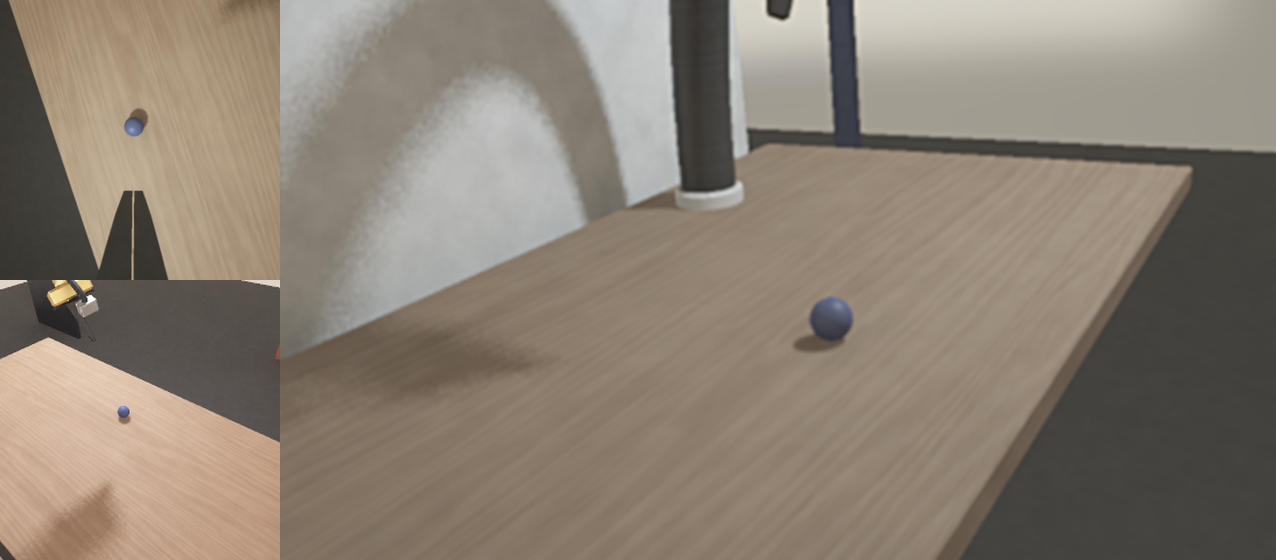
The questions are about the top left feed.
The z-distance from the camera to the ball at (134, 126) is 33 cm.
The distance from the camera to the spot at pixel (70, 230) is 157 cm.
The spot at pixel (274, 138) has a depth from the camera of 33 cm.
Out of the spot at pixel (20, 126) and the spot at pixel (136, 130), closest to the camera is the spot at pixel (136, 130).
